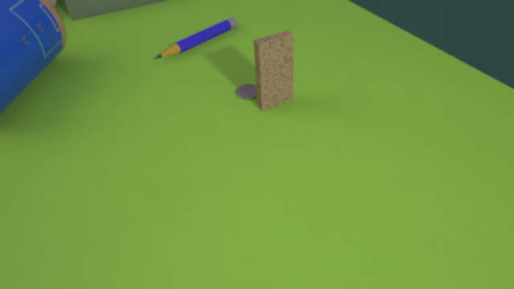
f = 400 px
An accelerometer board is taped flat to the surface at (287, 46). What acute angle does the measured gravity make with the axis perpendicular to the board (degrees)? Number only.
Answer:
90
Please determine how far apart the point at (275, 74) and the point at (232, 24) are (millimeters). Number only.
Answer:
131
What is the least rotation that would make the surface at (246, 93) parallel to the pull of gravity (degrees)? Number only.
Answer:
90
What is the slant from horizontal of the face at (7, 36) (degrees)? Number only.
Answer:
60
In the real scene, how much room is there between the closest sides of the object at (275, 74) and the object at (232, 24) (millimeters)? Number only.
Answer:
106
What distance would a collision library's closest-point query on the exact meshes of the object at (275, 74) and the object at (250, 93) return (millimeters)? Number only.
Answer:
9
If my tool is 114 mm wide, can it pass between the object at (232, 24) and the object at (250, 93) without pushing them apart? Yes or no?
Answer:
No
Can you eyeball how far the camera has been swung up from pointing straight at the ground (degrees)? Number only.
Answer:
46
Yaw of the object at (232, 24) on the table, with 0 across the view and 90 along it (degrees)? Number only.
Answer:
42
